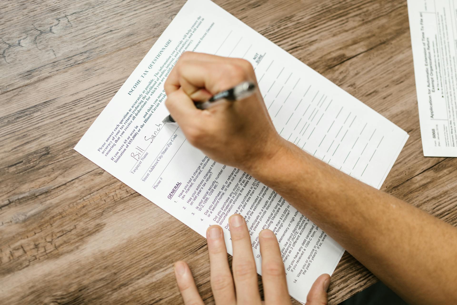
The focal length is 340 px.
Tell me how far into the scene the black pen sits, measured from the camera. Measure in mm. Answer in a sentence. The black pen sits about 350 millimetres away.
